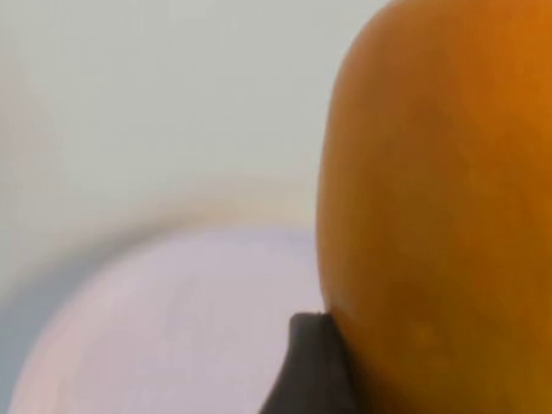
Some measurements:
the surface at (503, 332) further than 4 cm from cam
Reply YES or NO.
YES

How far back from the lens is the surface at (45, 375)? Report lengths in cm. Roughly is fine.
27 cm

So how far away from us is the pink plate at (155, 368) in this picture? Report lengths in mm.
285 mm

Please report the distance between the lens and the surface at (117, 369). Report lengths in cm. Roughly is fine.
28 cm

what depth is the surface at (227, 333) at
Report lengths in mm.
286 mm

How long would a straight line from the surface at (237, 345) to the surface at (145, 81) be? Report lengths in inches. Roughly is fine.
4 in

